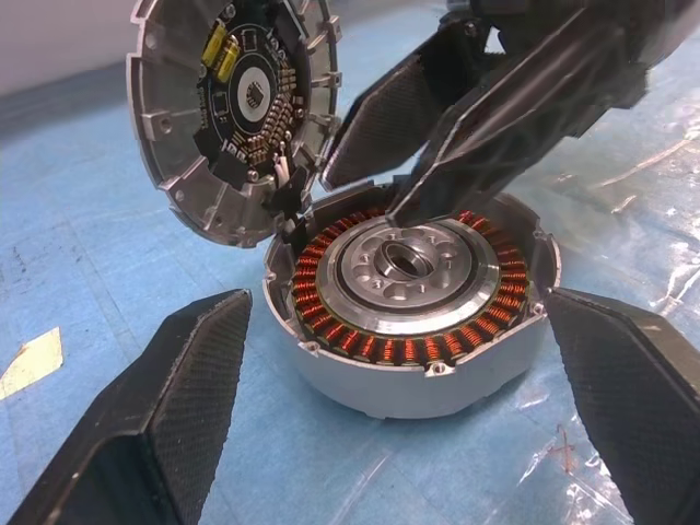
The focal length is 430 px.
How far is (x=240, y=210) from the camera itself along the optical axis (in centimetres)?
13.1

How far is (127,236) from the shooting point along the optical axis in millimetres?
238

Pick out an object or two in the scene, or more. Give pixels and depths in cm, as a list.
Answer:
- lid (229, 111): 12.1 cm
- housing (411, 311): 12.8 cm

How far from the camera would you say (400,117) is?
0.435 feet

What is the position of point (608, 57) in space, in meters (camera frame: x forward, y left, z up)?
(0.105, -0.063, 0.052)

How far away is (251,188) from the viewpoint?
134mm

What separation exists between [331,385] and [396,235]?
0.055m

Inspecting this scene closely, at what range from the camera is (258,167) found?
0.137m

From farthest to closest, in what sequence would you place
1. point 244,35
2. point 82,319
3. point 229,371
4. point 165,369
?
point 82,319 > point 244,35 > point 229,371 > point 165,369

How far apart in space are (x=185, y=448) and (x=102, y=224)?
8.91 inches

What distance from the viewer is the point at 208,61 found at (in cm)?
10.9

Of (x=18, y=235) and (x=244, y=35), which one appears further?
(x=18, y=235)

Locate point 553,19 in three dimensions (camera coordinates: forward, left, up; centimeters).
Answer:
(11.2, -5.3, 6.5)

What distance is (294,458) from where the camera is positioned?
0.135 metres

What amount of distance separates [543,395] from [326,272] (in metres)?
0.082

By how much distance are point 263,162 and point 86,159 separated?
263 mm

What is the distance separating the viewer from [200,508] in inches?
2.84

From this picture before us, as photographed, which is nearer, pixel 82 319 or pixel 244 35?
pixel 244 35
